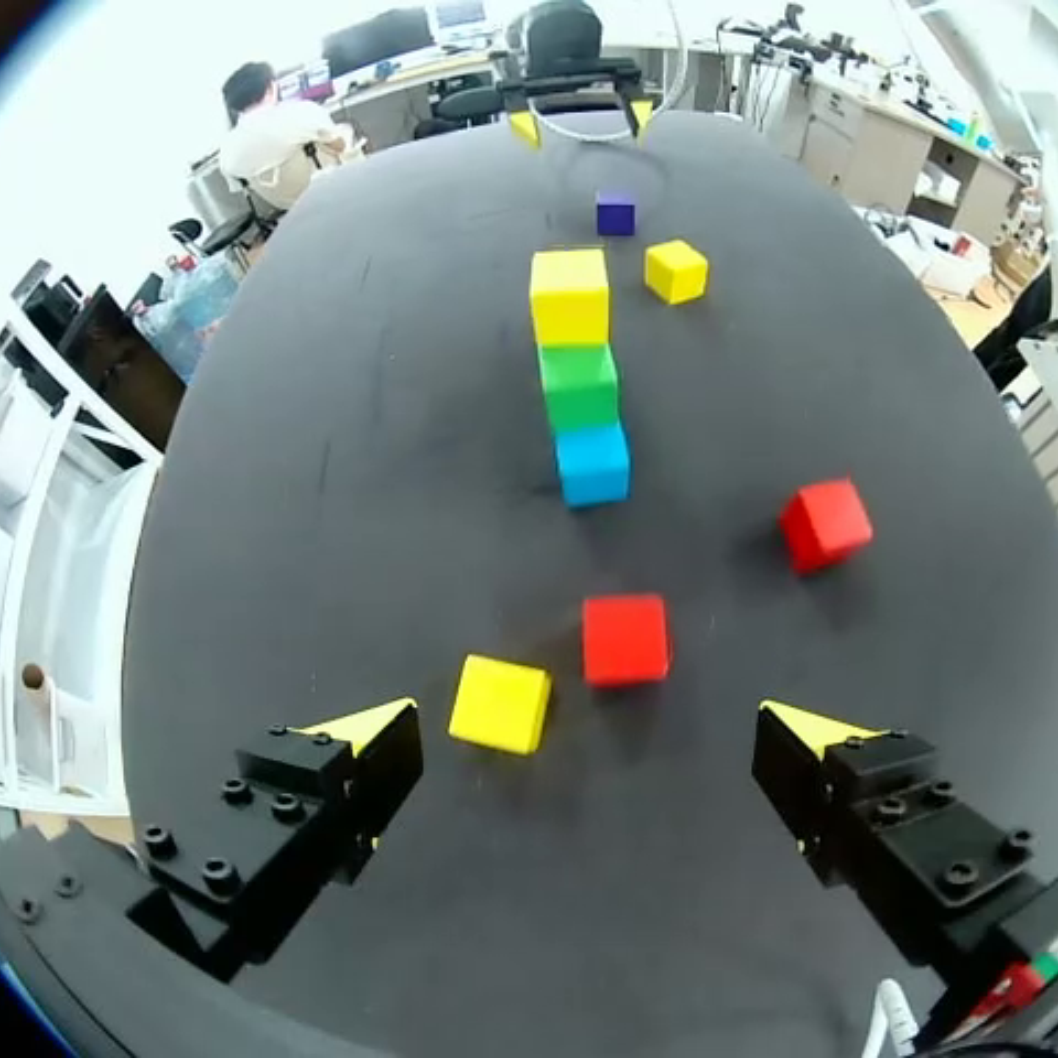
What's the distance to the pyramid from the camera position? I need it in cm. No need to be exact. Depth: 18 cm.
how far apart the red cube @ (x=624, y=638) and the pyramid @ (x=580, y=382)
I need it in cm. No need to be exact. They're about 10 cm apart.
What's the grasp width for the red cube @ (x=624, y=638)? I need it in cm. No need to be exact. My estimate is 3 cm.
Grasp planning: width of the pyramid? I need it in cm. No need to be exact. I'd estimate 3 cm.
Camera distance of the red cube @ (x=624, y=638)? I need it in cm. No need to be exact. It's roughly 17 cm from the lens.
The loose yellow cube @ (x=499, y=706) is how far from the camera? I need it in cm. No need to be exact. 16 cm or so.
